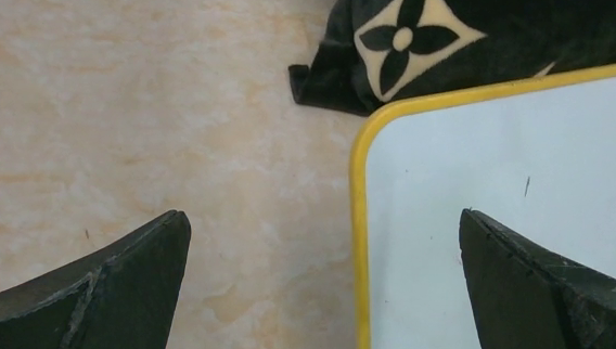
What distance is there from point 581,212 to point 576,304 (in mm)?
220

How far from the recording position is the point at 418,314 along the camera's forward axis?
0.780ft

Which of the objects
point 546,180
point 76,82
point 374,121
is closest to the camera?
point 374,121

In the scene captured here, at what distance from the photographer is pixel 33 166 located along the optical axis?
43.1 cm

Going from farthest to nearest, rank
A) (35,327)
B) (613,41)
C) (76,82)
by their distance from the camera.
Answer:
(613,41)
(76,82)
(35,327)

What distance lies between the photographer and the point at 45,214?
16.03 inches

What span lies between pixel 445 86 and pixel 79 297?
481 millimetres

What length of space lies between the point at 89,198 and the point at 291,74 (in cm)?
25.6

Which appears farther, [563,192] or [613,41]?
[613,41]

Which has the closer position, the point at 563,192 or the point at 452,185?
the point at 452,185

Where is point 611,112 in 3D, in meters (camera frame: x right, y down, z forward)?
(0.168, -0.035, 0.251)

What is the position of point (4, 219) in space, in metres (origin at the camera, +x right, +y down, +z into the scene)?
(-0.254, 0.037, 0.399)

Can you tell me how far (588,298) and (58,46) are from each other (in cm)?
57.2

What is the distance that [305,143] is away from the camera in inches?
19.72

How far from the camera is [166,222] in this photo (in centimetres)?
13.0

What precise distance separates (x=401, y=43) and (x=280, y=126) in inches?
6.07

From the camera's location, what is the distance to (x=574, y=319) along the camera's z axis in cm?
8.1

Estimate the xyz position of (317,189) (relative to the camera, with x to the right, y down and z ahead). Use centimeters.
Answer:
(1.0, 1.4, 47.0)

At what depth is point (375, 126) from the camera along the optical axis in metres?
0.195

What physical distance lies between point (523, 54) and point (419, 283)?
0.369 meters

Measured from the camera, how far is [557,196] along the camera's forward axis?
25.5cm

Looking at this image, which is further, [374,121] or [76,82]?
[76,82]

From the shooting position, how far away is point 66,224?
405mm
